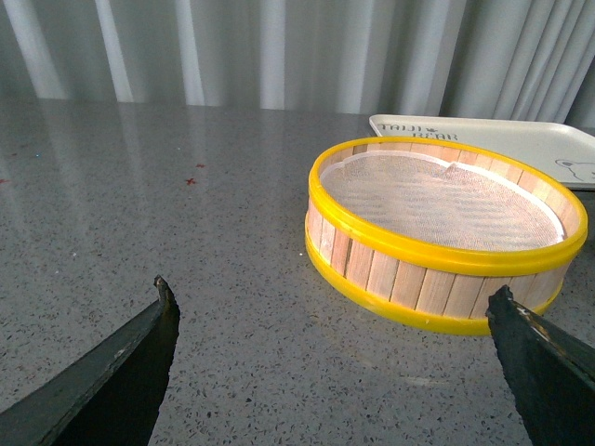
Need depth of the spot at pixel (393, 118) from the camera.
Answer:
Roughly 69.5 centimeters.
Find the real distance, not the image one, between the spot at pixel (521, 178) and the spot at pixel (275, 85).
Answer:
~49.0 centimeters
whats closer to the camera the spot at pixel (521, 178) or the spot at pixel (216, 45)
Answer:
The spot at pixel (521, 178) is in front.
Determine whether the spot at pixel (522, 116) is located at a distance greater than 100 centimeters from the camera.
Answer:
no
At what distance from the camera does the spot at pixel (275, 85) appear?
Answer:
The camera is 70.8 centimeters from the spot at pixel (275, 85).
